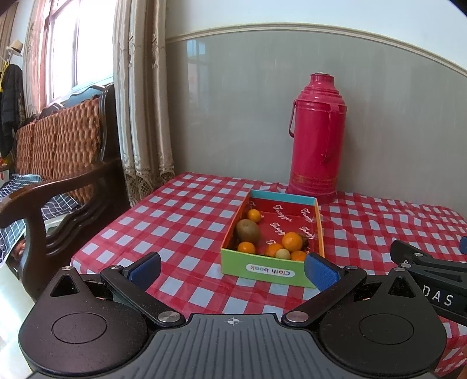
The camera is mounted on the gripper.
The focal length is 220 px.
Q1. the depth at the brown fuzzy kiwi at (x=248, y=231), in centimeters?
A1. 40.1

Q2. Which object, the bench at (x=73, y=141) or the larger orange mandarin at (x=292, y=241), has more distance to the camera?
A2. bench

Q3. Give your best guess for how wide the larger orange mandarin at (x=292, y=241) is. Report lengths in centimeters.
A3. 3.9

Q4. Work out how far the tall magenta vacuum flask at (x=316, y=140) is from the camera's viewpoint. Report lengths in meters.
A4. 0.514

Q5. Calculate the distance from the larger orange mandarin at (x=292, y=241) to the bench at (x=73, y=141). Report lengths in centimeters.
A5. 105.7

